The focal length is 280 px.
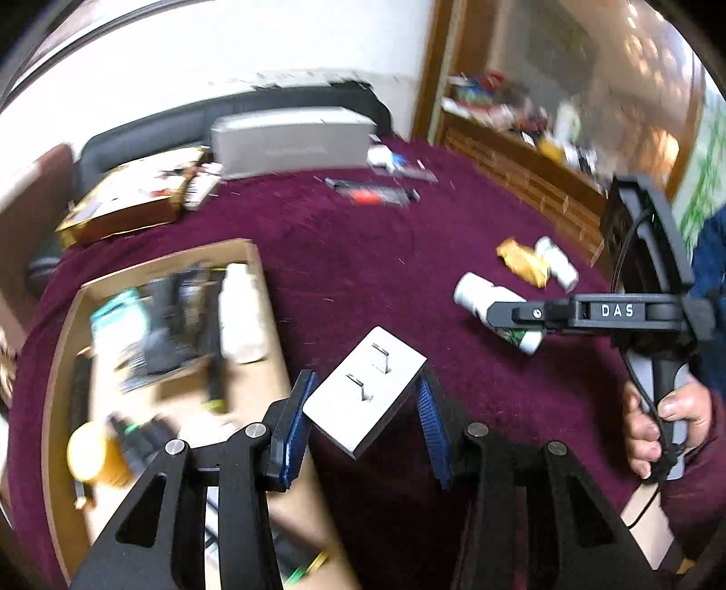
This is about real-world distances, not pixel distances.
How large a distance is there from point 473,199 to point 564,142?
2.841 ft

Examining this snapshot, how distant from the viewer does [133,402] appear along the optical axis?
15.0 centimetres

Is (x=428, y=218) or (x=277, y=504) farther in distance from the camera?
(x=428, y=218)

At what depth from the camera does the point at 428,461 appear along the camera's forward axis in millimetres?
163

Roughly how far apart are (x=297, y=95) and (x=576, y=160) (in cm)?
133.3

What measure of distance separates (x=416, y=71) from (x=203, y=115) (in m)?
1.358

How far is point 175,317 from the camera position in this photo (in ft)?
0.557

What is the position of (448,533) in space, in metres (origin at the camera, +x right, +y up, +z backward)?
(0.054, -0.143, -0.127)

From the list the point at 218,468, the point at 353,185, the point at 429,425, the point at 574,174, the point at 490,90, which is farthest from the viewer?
the point at 490,90

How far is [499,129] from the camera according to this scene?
92.3 cm

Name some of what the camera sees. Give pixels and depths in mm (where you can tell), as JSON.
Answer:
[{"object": "white bottle", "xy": [240, 312], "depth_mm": 196}, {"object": "white flat power adapter", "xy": [365, 397], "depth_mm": 93}, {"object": "gold box", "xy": [122, 204]}, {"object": "wooden box", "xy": [261, 290], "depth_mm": 204}]

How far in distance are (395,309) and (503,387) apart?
120 millimetres

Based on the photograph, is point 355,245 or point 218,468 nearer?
point 218,468

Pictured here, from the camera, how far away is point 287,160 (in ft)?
1.404

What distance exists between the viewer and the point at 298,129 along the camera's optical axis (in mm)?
390

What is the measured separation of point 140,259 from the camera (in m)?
0.260

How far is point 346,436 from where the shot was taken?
0.083 m

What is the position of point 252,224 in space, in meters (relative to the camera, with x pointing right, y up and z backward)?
(-0.142, 0.106, -0.325)
